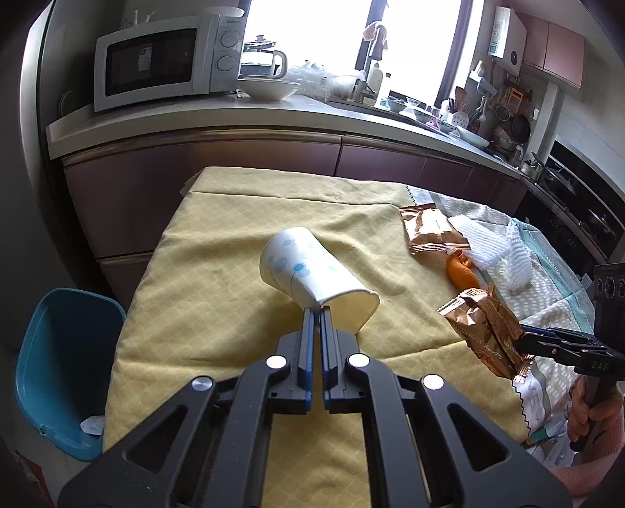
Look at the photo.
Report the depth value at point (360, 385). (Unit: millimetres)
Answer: 71 millimetres.
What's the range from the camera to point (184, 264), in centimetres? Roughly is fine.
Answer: 20 centimetres.
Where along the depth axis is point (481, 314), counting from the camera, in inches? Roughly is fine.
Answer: 6 inches.
